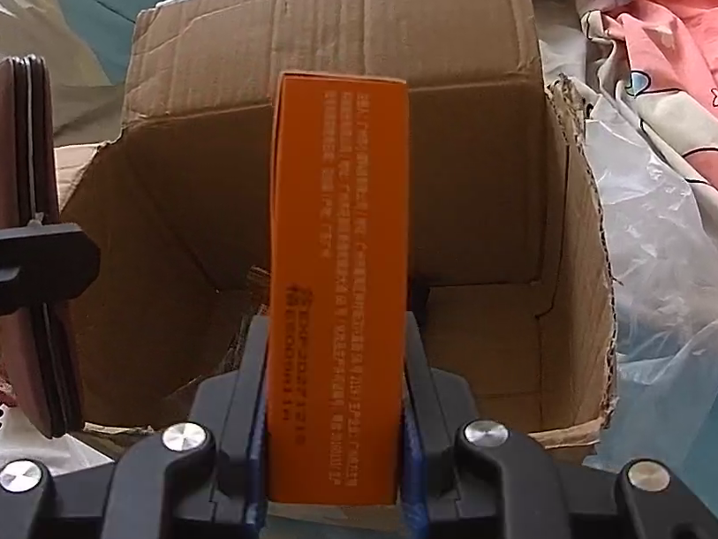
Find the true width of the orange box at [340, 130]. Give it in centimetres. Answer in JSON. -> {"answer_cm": 2.2}
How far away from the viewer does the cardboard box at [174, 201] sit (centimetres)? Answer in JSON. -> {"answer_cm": 33.3}
